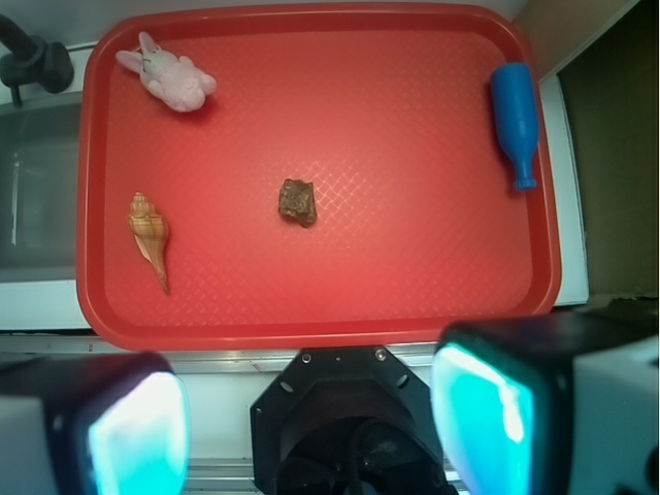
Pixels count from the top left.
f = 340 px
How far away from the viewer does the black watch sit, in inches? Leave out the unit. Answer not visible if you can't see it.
not visible
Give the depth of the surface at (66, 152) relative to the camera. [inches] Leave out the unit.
12.1
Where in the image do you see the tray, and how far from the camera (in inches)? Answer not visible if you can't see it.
(309, 320), 11.5 in
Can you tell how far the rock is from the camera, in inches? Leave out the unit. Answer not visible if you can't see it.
10.7
